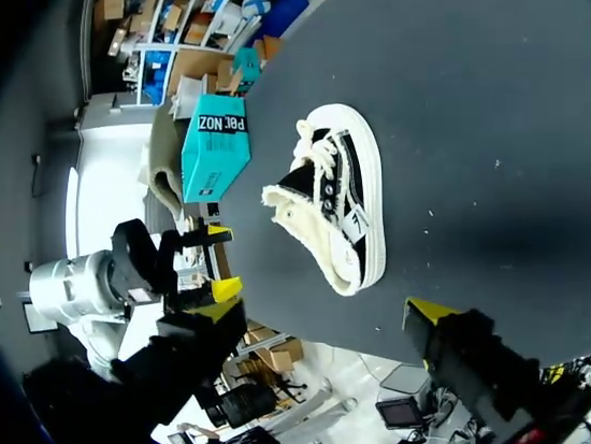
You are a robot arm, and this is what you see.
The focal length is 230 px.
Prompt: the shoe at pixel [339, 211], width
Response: The span of the shoe at pixel [339, 211] from edge to edge is 0.144 m.

